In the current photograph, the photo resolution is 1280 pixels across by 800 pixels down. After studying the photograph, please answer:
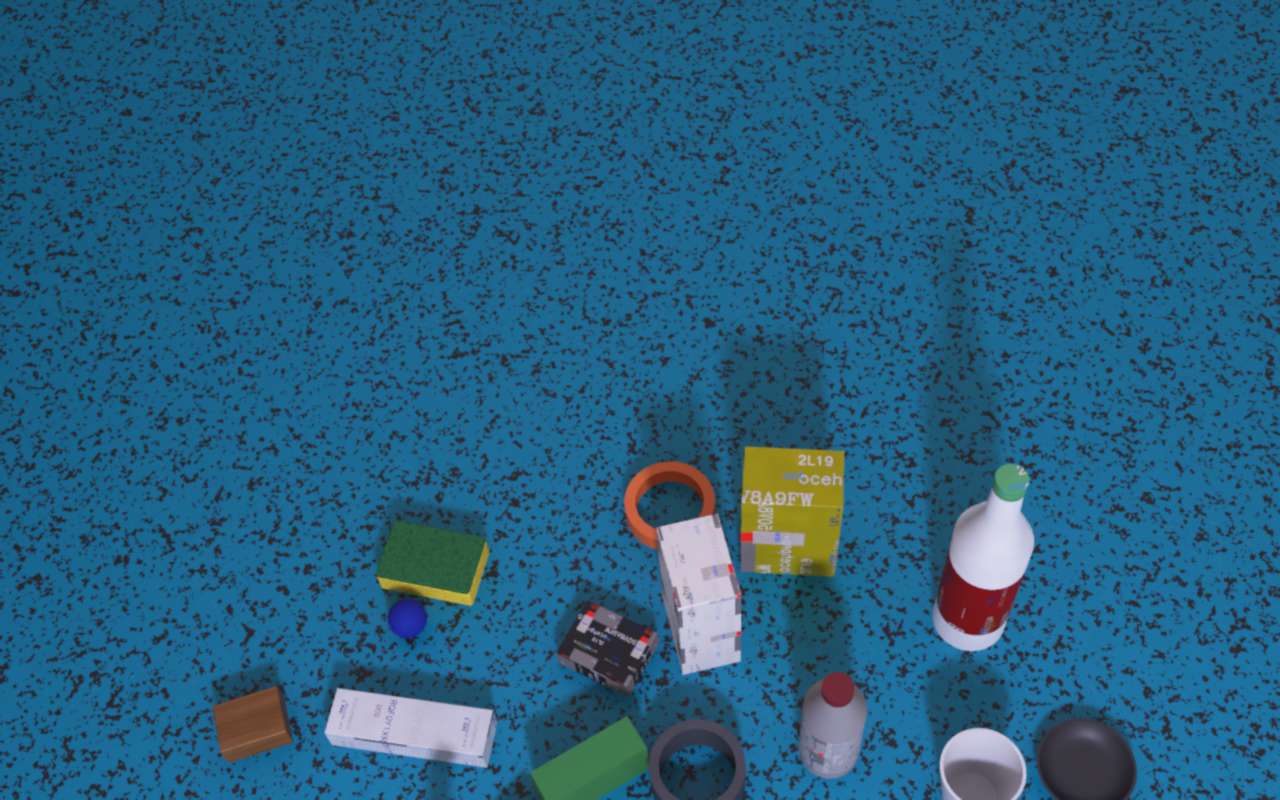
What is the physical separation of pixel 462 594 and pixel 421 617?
5.0cm

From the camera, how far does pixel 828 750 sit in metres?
1.472

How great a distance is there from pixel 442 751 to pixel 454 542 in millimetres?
234

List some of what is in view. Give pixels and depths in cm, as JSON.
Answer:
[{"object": "bottle", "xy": [985, 565], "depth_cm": 144.5}]

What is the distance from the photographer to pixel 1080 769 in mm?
1527

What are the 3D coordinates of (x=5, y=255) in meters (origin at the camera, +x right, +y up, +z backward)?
(-0.813, 0.185, -1.959)

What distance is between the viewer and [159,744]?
159.5 centimetres

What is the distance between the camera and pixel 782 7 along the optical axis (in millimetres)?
2126

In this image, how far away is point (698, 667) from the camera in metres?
1.599

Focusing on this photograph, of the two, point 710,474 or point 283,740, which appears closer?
point 283,740

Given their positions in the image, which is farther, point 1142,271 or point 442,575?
point 1142,271

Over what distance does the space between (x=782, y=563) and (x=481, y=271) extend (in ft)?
1.814

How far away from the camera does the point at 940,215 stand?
1.916 metres

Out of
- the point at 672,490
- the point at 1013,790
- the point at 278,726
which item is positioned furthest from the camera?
the point at 672,490

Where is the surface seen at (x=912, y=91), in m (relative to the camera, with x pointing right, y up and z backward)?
(0.362, 0.409, -2.030)

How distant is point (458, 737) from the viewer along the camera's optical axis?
154.4cm

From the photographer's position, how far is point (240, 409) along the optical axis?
1814 mm

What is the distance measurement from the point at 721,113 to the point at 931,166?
0.285 metres
